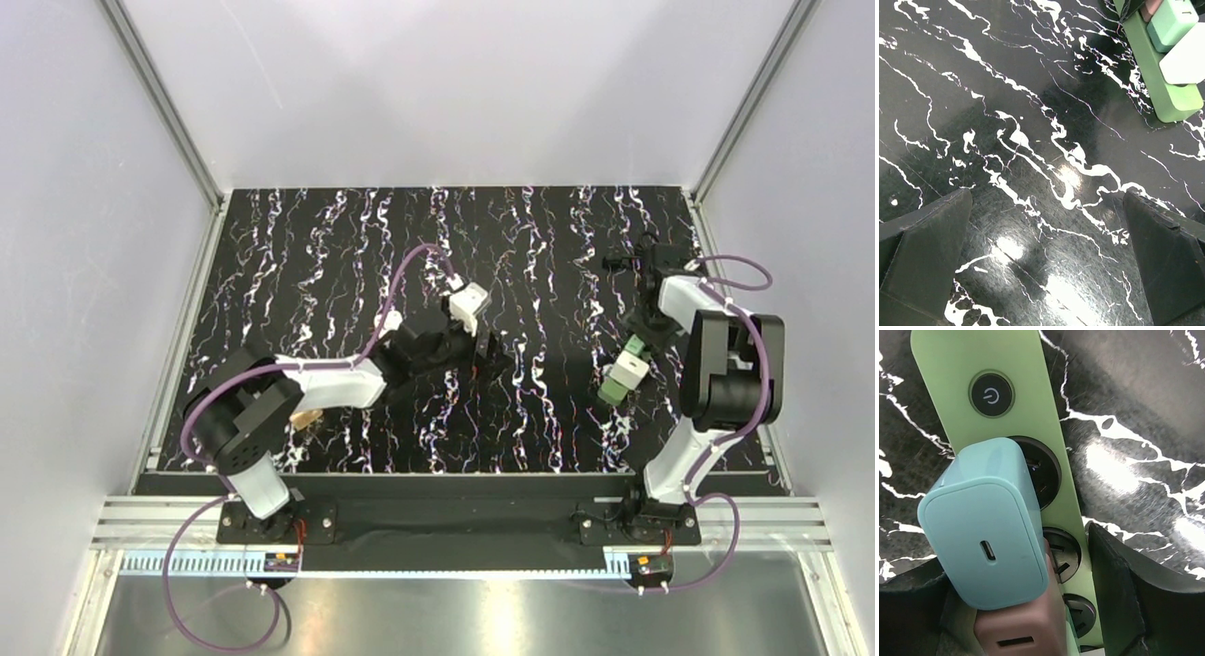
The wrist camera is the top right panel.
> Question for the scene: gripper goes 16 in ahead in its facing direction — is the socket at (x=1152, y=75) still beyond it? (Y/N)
N
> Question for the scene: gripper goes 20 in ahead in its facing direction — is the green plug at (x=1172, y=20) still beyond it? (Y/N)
N
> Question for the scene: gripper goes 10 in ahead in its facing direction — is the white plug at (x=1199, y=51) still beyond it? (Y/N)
N
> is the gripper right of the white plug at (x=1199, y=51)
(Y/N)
N
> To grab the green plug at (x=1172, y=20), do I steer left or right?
Right for the green plug at (x=1172, y=20).
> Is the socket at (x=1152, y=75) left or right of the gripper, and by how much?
11.9 cm right, approximately.
